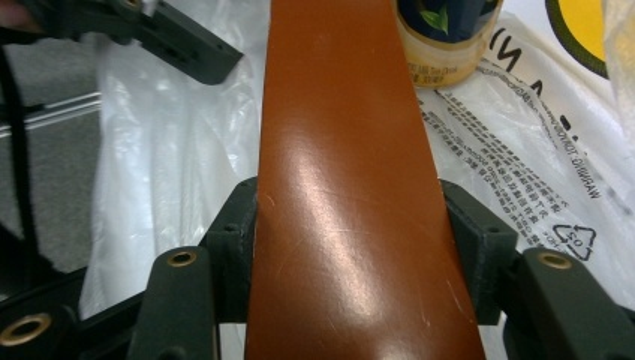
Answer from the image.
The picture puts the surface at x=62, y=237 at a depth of 86 centimeters.
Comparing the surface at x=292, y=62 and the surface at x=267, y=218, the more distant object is the surface at x=292, y=62.
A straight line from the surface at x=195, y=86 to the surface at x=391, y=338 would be 16 centimeters long.
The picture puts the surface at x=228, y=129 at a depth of 16 centimeters.
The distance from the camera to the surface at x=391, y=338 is 7 centimeters.
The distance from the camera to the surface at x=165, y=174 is 15 centimeters.
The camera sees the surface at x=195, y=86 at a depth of 17 centimeters.
